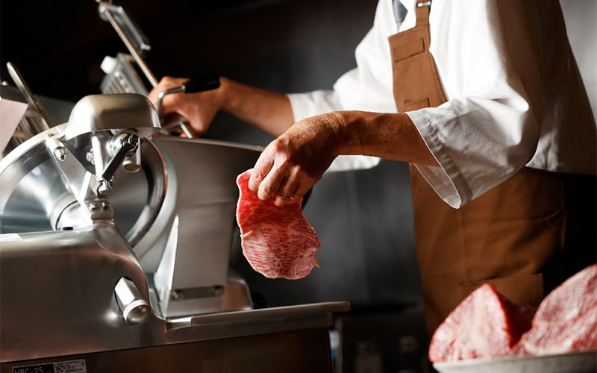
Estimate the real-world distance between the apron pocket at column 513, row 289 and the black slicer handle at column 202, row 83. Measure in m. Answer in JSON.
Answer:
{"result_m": 0.58}
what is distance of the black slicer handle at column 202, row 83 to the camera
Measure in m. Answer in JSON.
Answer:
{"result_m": 1.37}
